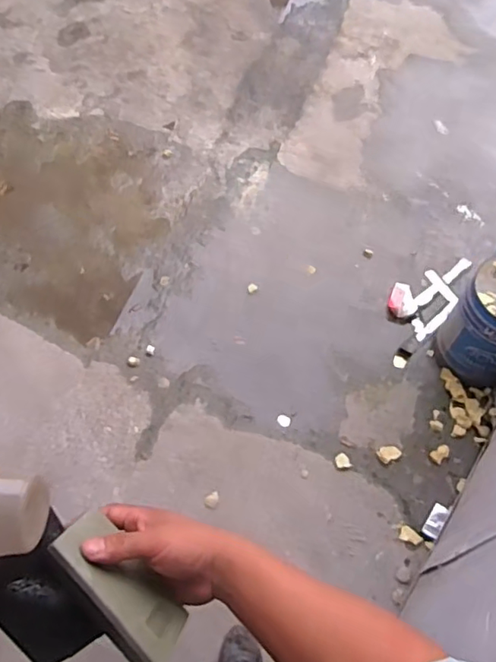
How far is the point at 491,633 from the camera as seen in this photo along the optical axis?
0.748 m

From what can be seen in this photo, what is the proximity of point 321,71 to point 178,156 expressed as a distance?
89.2cm

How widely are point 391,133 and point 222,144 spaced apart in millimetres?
718

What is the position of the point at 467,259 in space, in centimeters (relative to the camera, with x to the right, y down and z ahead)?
(81.2, -26.3, 206.5)

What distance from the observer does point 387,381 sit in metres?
1.813

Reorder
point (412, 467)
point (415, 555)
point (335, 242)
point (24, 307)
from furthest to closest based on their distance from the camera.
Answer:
point (335, 242) > point (24, 307) > point (412, 467) > point (415, 555)

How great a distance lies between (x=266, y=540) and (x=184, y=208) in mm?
1257

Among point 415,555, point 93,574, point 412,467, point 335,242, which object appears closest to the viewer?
point 93,574

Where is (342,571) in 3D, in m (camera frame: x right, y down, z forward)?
(0.245, 0.619, 1.429)

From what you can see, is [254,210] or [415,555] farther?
[254,210]

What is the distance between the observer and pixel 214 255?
2.049 metres

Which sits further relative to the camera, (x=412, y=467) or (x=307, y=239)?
(x=307, y=239)

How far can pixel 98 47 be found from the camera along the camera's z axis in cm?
260.2

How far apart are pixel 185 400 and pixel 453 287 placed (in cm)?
105.4

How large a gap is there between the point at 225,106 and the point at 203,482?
168.6 centimetres

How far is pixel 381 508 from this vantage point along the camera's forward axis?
5.123ft

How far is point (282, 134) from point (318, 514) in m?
1.624

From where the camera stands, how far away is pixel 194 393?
5.772ft

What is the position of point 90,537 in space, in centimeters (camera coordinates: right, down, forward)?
(-13.1, 17.2, 46.4)

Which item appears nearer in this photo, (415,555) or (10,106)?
(415,555)

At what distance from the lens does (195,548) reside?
1.502 feet

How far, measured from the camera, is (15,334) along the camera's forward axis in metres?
1.801

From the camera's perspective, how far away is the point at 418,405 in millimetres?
1777
